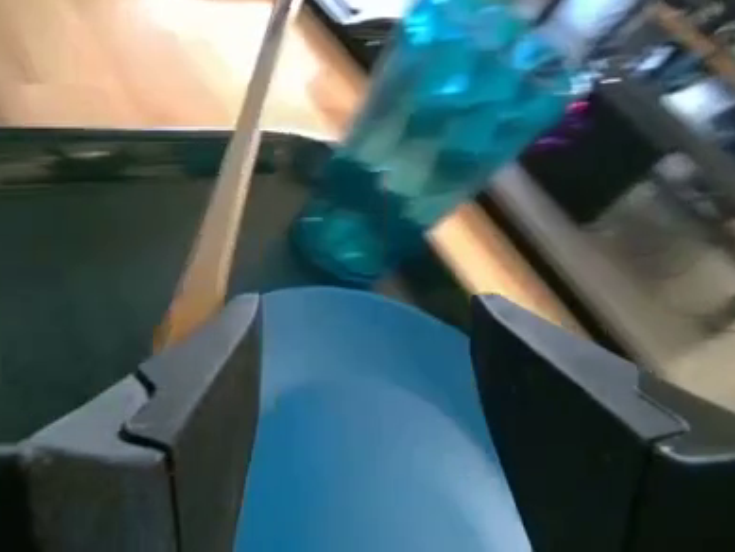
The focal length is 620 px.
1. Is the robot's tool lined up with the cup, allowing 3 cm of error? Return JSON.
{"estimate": false}
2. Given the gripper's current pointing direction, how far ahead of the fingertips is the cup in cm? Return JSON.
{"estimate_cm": 17.2}
